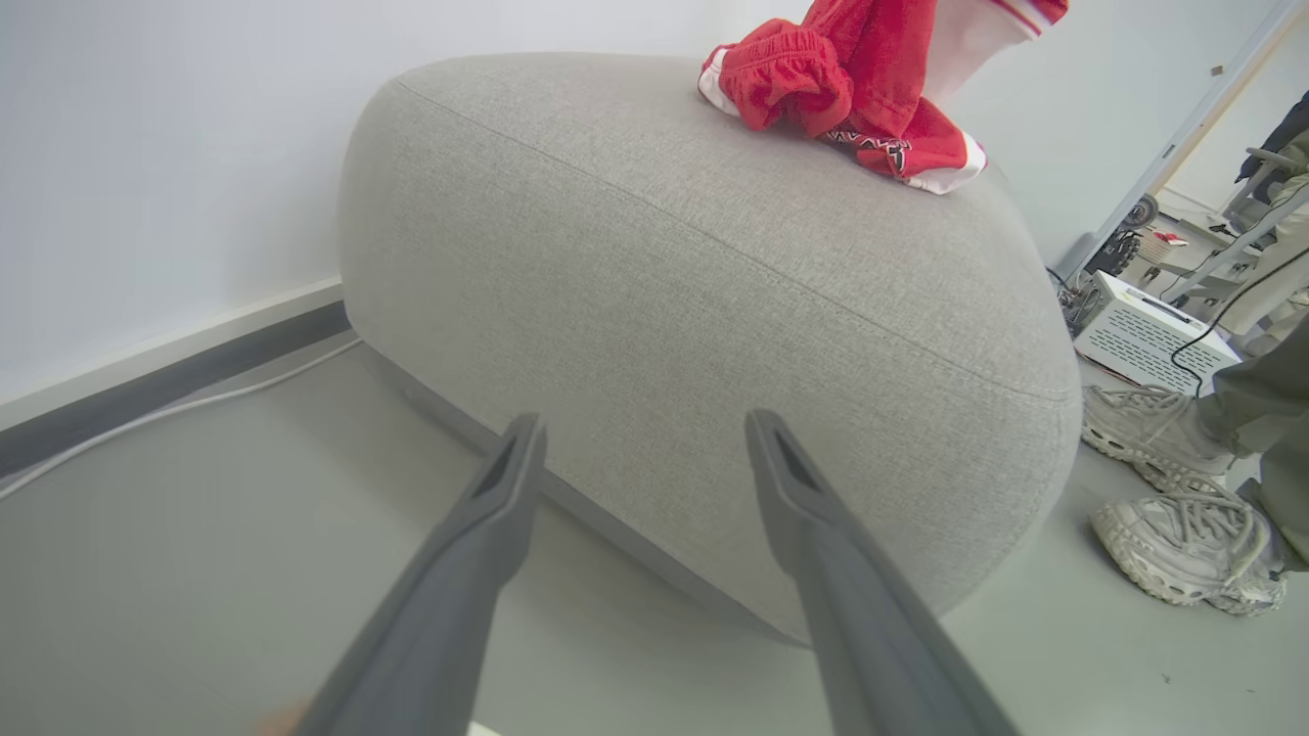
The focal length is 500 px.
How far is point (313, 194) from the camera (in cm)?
49.5
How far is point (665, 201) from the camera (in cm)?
28.9
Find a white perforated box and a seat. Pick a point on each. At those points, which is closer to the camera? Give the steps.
White perforated box: pixel (1149, 338), depth ≈ 105.5 cm
Seat: pixel (694, 285), depth ≈ 27.9 cm
Depths: 27.9 < 105.5
Closer: seat
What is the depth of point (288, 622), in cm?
36.0
